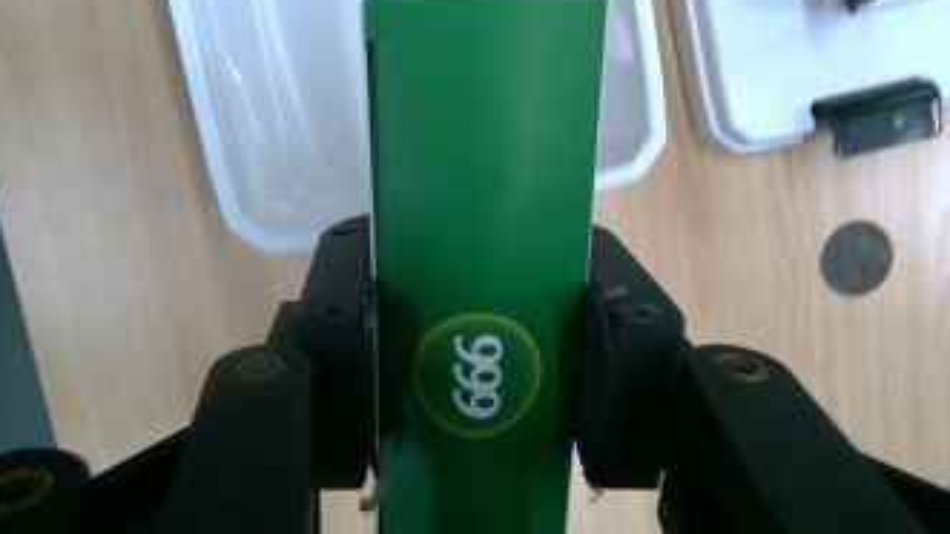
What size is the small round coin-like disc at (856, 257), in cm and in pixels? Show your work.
Physical size ~ 4.9 cm
Endpoints: (856, 219), (856, 294)
Size in pixels = 294 - 219 = 75 px
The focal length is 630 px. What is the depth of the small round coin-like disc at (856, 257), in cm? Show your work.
Distance = focal length * physical size / size in pixels = 630 * 4.9 / 75 = 41.2 cm
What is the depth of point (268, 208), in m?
0.363
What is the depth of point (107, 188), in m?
0.356
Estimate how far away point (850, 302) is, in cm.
40.3
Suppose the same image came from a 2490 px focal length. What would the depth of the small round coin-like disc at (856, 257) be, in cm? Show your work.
Distance = focal length * physical size / size in pixels = 2490 * 4.9 / 75 = 162.7 cm
